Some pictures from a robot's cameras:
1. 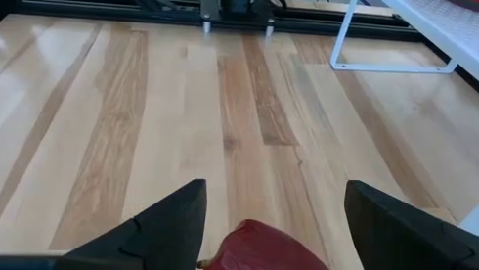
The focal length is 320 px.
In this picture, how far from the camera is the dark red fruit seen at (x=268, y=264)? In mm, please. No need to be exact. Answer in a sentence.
Measured from the camera, the dark red fruit seen at (x=268, y=264) is 186 mm away.
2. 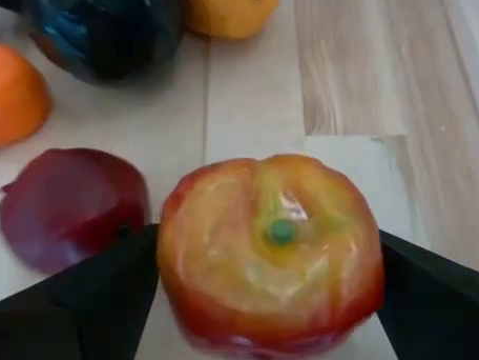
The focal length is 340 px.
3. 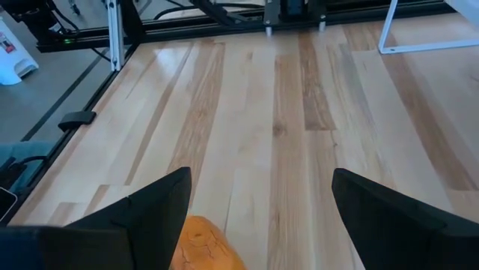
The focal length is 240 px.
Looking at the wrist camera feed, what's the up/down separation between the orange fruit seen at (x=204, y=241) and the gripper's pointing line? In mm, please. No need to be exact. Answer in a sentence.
In the eye-in-hand camera, the up/down gap between the gripper's aim and the orange fruit seen at (x=204, y=241) is 92 mm down.
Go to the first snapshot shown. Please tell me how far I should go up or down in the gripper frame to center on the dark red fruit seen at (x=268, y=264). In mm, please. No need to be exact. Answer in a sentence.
From the hand camera's perspective, the dark red fruit seen at (x=268, y=264) is offset from the gripper centerline by 79 mm down.
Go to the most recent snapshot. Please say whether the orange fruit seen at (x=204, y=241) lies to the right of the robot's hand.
No.
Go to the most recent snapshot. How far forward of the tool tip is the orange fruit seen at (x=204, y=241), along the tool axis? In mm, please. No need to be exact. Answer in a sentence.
The fingertips would draw even with the orange fruit seen at (x=204, y=241) after a forward move of 56 mm.
